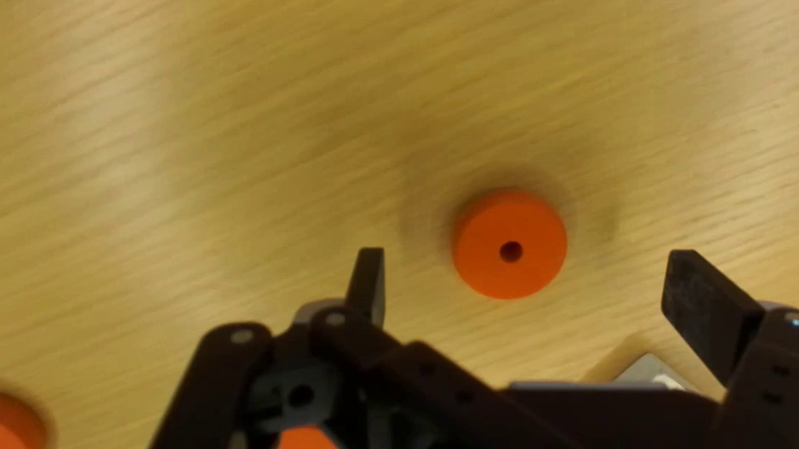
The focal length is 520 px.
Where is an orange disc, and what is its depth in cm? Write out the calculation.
Pixel: (510, 270)
Edges: (451, 243), (566, 243)
Apparent size = 566 - 451 = 115 px
Real size ~ 3.6 cm
Depth = focal length * real size / apparent size = 520 * 3.6 / 115 = 16.3 cm
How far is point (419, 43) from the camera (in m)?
0.150
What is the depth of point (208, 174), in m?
0.163
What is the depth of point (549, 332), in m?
0.190
